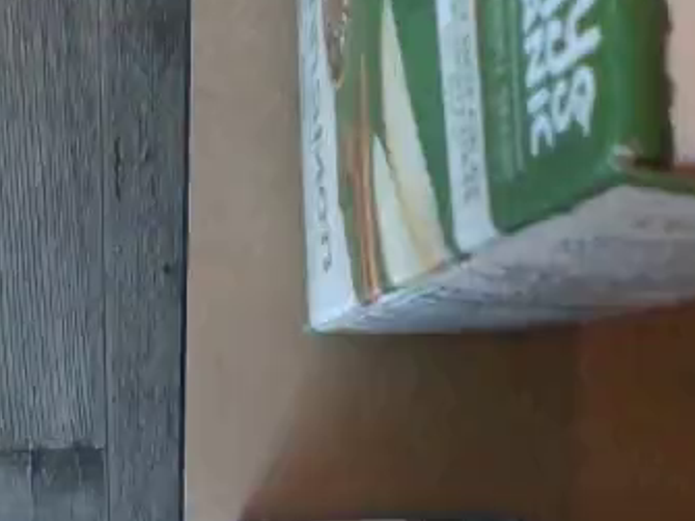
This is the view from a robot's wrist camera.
> What's the depth to the point at (335,9)? In cm, please.
The depth is 22 cm.
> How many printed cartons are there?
one
> How far does the camera sit from the point at (521,312)? In cm, please.
Roughly 22 cm.
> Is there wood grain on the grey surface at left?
yes
> delta depth the point at (658,376) vs the green-and-white box at (498,65)? In cm, please.
By about 18 cm.
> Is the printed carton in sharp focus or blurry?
blurry
